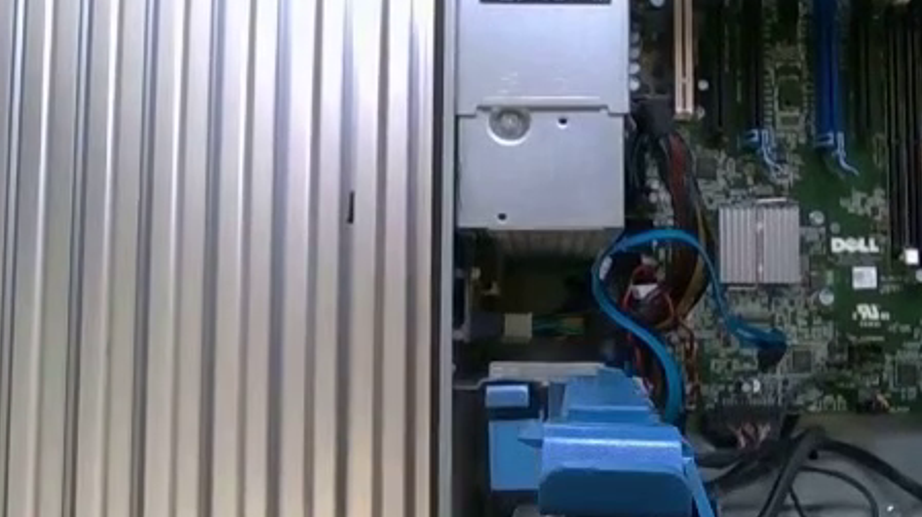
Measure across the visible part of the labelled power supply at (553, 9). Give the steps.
True size ≈ 6.5 cm
Opposite edges: (456, 9), (627, 9)
Size in pixels = 627 - 456 = 171 px
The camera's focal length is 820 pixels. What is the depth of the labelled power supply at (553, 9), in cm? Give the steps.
Depth = focal length × true size / size in pixels = 820 × 6.5 / 171 = 31.2 cm
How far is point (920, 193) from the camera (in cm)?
44.7
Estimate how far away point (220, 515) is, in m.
0.452
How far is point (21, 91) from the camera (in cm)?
47.0
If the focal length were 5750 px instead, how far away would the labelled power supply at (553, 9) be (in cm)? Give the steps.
Depth = focal length × true size / size in pixels = 5750 × 6.5 / 171 = 218.6 cm
